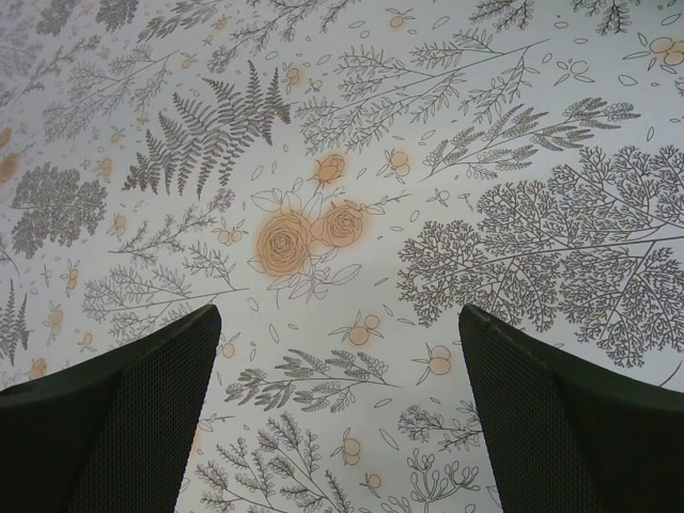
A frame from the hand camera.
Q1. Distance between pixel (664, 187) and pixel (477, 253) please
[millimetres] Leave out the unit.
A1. 90

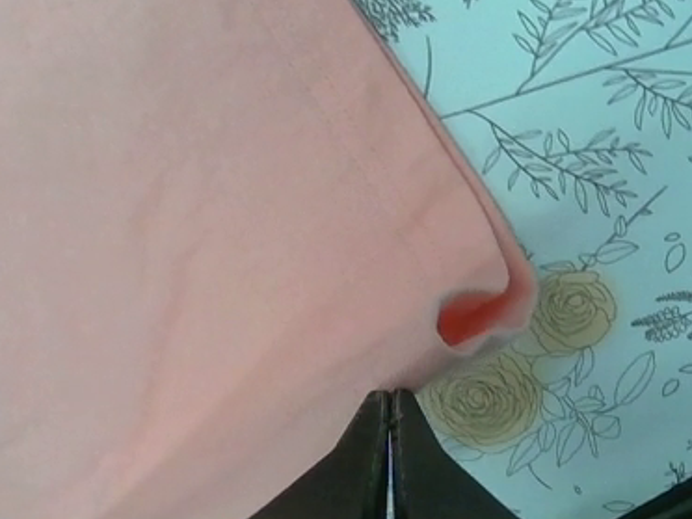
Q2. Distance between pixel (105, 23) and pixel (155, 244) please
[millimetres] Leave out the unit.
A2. 68

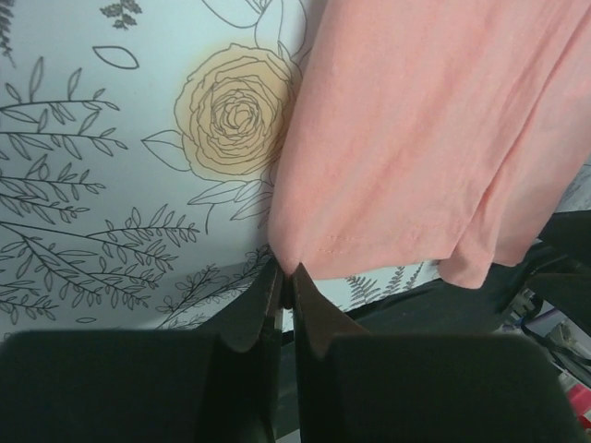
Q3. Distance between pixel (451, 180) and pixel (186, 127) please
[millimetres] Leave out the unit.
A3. 124

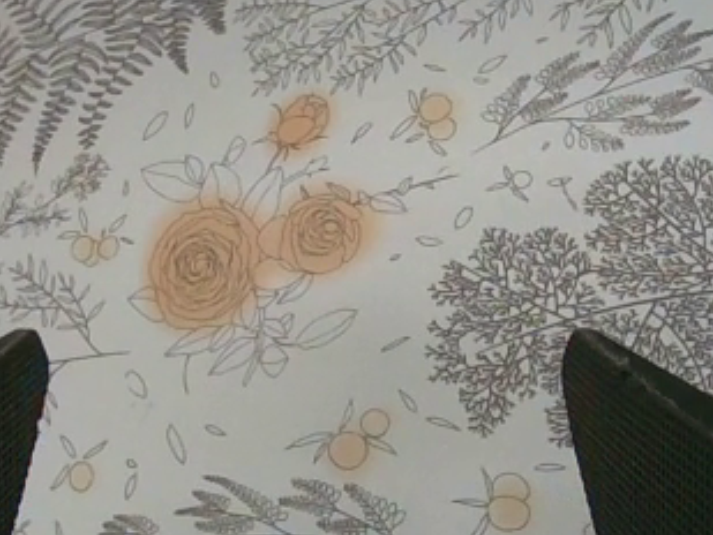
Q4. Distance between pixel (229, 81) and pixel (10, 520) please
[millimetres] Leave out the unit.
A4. 204

